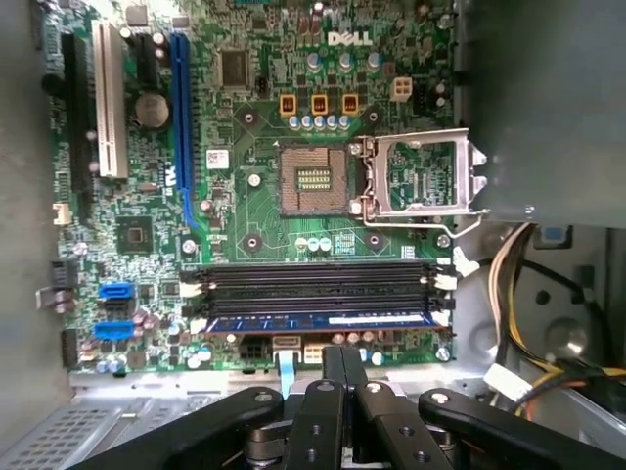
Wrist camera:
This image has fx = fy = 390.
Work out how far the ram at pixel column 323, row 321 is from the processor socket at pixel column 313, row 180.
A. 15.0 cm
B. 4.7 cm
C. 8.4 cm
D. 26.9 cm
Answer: C.
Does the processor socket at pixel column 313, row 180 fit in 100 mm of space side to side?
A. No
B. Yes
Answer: B.
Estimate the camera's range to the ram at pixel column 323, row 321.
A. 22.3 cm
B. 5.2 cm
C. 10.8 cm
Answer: A.
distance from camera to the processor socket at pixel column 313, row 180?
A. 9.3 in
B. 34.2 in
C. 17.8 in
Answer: A.
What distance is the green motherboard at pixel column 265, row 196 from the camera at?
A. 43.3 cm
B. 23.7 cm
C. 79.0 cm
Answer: B.
